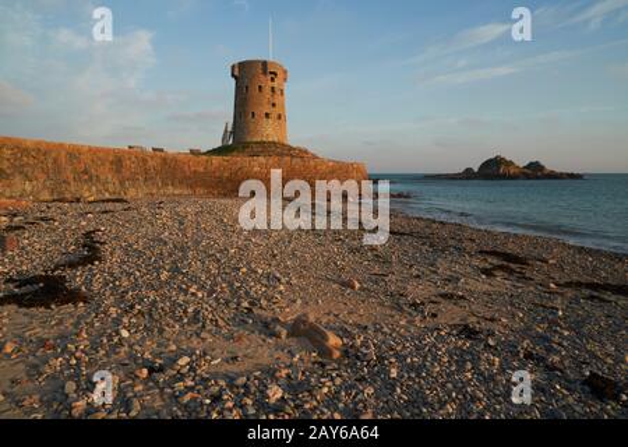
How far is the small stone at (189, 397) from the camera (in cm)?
459.4
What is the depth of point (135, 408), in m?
4.367
